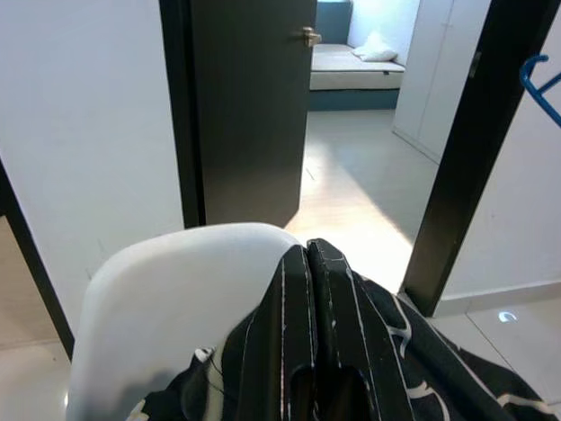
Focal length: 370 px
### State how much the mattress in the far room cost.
Can't tell from the photo.

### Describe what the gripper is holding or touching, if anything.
The gripper's jaws look closed, and no held object can be made out between them.

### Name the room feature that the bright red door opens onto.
The door is dark, not red; it opens onto a room with a bed.

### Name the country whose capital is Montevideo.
Uruguay

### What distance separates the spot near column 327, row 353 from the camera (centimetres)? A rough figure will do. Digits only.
7

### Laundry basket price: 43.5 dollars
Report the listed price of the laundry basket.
The laundry basket is listed at 43.5 dollars.

